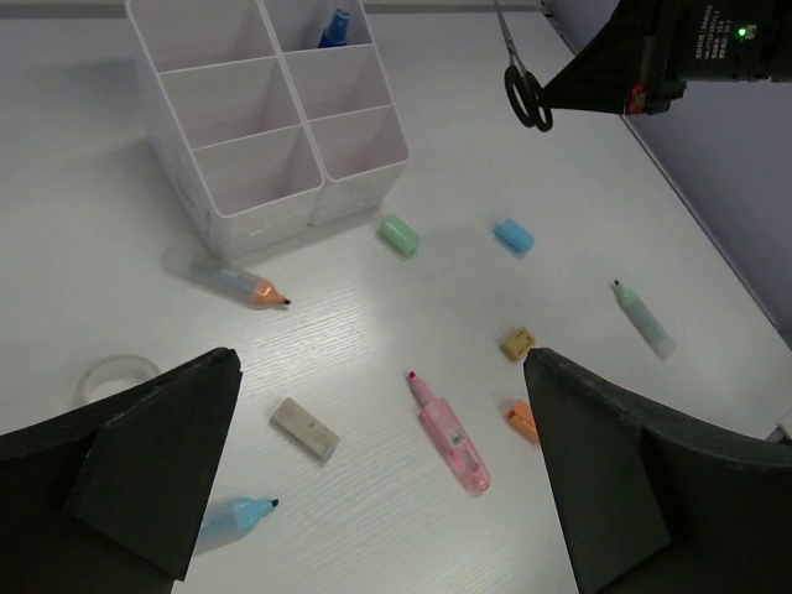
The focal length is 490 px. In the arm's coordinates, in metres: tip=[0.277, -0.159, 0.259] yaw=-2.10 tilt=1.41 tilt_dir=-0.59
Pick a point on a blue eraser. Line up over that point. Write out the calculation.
Blue eraser: pixel (510, 232)
Where the gripper would land: (274, 481)
Error right in the picture ≈ 0.220 m
Error up in the picture ≈ 0.268 m
Picture right, in the arm's axes = (cos(yaw), sin(yaw)) = (cos(-2.10), sin(-2.10)) = (-0.505, -0.863)
Picture up, in the arm's axes = (-sin(yaw), cos(yaw)) = (0.863, -0.505)
Move = error right × picture right + error up × picture up = 0.220 × (-0.505, -0.863) + 0.268 × (0.863, -0.505) = (0.120, -0.325) m
Target = tip + move = (0.277, -0.159) + (0.120, -0.325) = (0.397, -0.484) m
Distance to move = √(0.120² + (-0.325)²) = 0.346 m
Lined up before the move (within 0.02 m)? 0.346 ≥ 0.02, so no
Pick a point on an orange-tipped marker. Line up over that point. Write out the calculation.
Orange-tipped marker: pixel (232, 281)
Where the gripper would land: (274, 481)
Error right in the picture ≈ -0.054 m
Error up in the picture ≈ 0.149 m
Picture right, in the arm's axes = (cos(yaw), sin(yaw)) = (cos(-2.10), sin(-2.10)) = (-0.505, -0.863)
Picture up, in the arm's axes = (-sin(yaw), cos(yaw)) = (0.863, -0.505)
Move = error right × picture right + error up × picture up = -0.054 × (-0.505, -0.863) + 0.149 × (0.863, -0.505) = (0.156, -0.029) m
Target = tip + move = (0.277, -0.159) + (0.156, -0.029) = (0.433, -0.188) m
Distance to move = √(0.156² + (-0.029)²) = 0.159 m
Lined up before the move (within 0.02 m)? 0.159 ≥ 0.02, so no
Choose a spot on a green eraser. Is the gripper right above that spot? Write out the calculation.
Green eraser: pixel (394, 229)
Where the gripper would land: (274, 481)
Error right in the picture ≈ 0.084 m
Error up in the picture ≈ 0.233 m
Picture right, in the arm's axes = (cos(yaw), sin(yaw)) = (cos(-2.10), sin(-2.10)) = (-0.505, -0.863)
Picture up, in the arm's axes = (-sin(yaw), cos(yaw)) = (0.863, -0.505)
Move = error right × picture right + error up × picture up = 0.084 × (-0.505, -0.863) + 0.233 × (0.863, -0.505) = (0.159, -0.190) m
Target = tip + move = (0.277, -0.159) + (0.159, -0.190) = (0.436, -0.349) m
Distance to move = √(0.159² + (-0.190)²) = 0.248 m
Lined up (within 0.02 m)? 0.248 ≥ 0.02, so no
